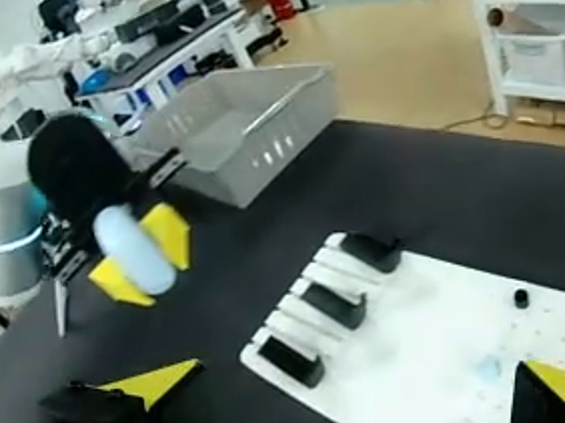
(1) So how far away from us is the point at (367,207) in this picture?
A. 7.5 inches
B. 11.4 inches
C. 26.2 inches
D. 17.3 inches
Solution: D
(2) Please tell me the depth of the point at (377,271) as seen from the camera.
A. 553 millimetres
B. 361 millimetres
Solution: B
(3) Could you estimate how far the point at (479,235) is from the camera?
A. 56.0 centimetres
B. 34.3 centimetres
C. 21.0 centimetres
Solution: B
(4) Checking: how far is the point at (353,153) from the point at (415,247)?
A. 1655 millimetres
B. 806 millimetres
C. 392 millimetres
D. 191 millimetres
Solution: D
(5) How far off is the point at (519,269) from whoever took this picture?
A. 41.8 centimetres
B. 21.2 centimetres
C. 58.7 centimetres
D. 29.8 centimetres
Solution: D
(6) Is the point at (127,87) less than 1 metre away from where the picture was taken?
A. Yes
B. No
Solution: B
